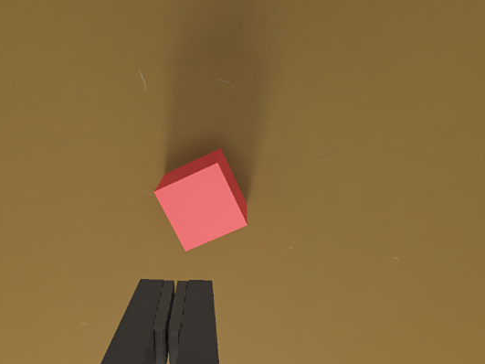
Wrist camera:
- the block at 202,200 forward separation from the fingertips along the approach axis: 91 mm
